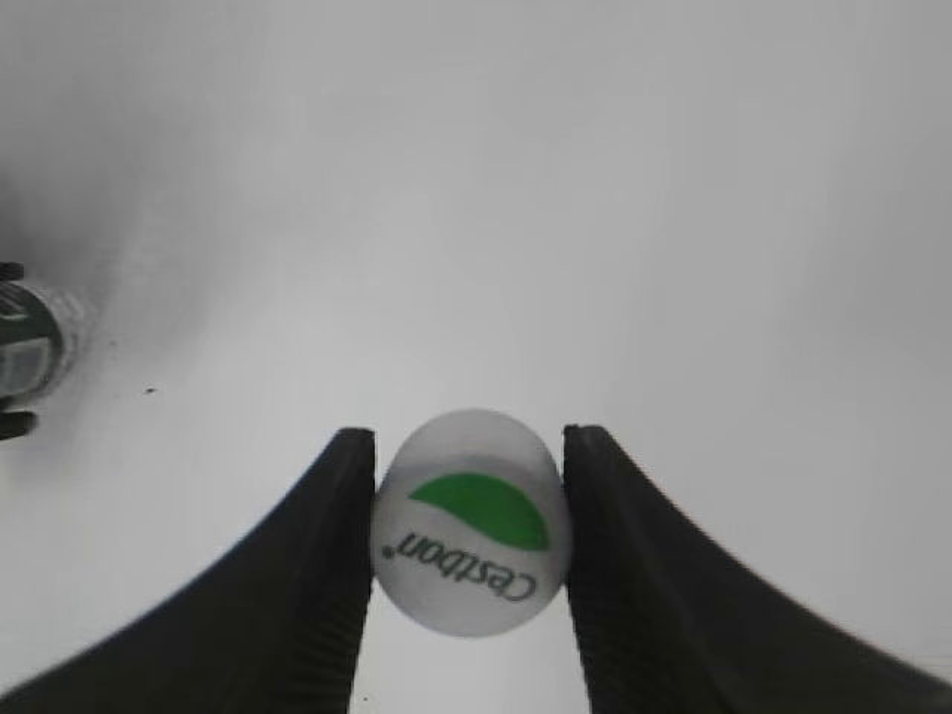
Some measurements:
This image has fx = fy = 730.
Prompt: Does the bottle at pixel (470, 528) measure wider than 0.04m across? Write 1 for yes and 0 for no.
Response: 0

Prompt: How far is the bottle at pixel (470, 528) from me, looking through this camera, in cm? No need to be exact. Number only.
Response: 10

